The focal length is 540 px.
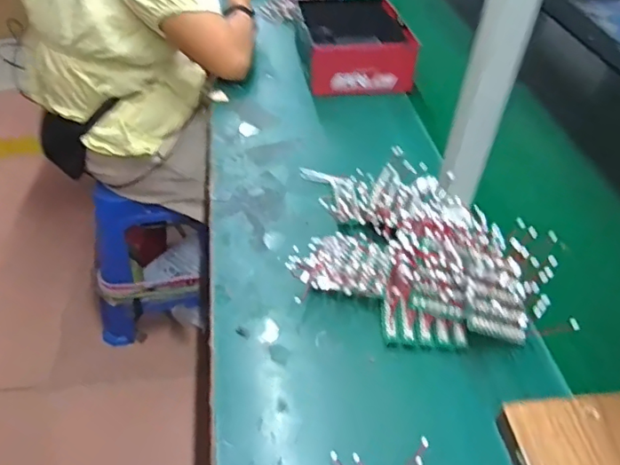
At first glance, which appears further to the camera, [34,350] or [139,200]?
[34,350]

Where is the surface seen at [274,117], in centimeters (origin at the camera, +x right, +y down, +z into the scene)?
(-6.0, -19.4, 89.7)

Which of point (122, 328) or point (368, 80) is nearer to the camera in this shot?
point (368, 80)

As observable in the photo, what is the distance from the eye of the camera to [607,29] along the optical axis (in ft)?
4.110

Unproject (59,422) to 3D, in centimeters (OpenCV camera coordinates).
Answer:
(-66.3, 50.5, 144.0)

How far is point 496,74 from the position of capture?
59.8cm

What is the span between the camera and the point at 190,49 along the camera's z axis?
2.999 feet

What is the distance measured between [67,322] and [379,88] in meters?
1.071

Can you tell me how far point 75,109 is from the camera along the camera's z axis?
3.435ft

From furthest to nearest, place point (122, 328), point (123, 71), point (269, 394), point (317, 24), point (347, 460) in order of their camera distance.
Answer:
point (122, 328) > point (317, 24) > point (123, 71) > point (269, 394) > point (347, 460)

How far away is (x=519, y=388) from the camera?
528 mm

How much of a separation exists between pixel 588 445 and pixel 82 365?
131.5cm

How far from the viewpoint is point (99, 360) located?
4.787 feet

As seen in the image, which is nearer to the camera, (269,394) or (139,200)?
(269,394)

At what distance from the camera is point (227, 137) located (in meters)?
0.838

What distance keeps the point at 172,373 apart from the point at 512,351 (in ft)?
3.531

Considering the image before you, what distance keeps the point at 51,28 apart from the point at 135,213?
427 mm

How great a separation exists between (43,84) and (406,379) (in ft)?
3.087

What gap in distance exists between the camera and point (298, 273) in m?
0.578

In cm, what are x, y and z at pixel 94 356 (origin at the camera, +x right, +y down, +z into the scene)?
(-58.1, 33.4, 145.8)

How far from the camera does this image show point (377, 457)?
47.0cm

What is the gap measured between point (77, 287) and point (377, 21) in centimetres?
106.3

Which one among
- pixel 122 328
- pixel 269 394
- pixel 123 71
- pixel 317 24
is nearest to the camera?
pixel 269 394
